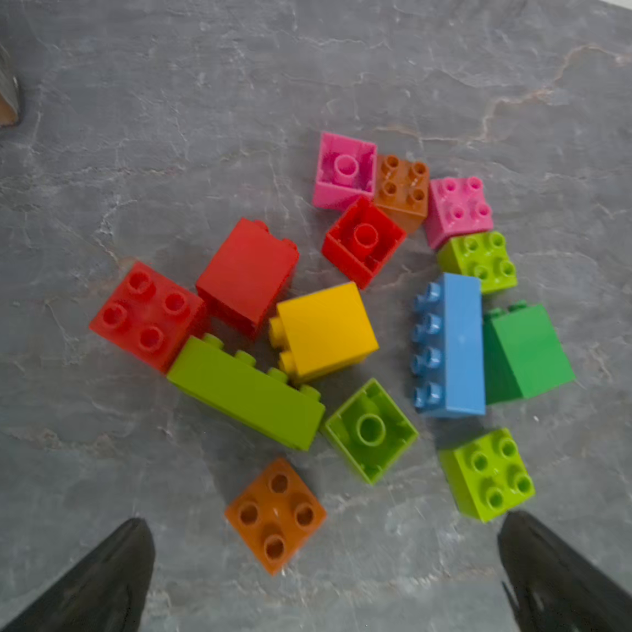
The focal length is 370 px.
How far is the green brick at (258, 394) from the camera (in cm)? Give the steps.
Physical size ≈ 6.3 cm
Opposite edges: (179, 353), (318, 426)
Size in pixels = sqrt((318 - 179)^2 + (426 - 353)^2) = 157 px
Depth = focal length * physical size / size in pixels = 370 * 6.3 / 157 = 14.8 cm
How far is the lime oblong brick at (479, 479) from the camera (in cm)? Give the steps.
Physical size ≈ 3.6 cm
Opposite edges: (451, 490), (523, 464)
Size in pixels = sqrt((523 - 451)^2 + (490 - 464)^2) = 77 px
Depth = focal length * physical size / size in pixels = 370 * 3.6 / 77 = 17.3 cm
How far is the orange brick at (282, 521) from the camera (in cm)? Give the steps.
Physical size ≈ 3.1 cm
Opposite edges: (248, 487), (303, 543)
Size in pixels = sqrt((303 - 248)^2 + (543 - 487)^2) = 78 px
Depth = focal length * physical size / size in pixels = 370 * 3.1 / 78 = 14.7 cm
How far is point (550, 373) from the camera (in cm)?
18.0
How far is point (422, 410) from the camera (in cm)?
18.9
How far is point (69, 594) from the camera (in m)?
0.07
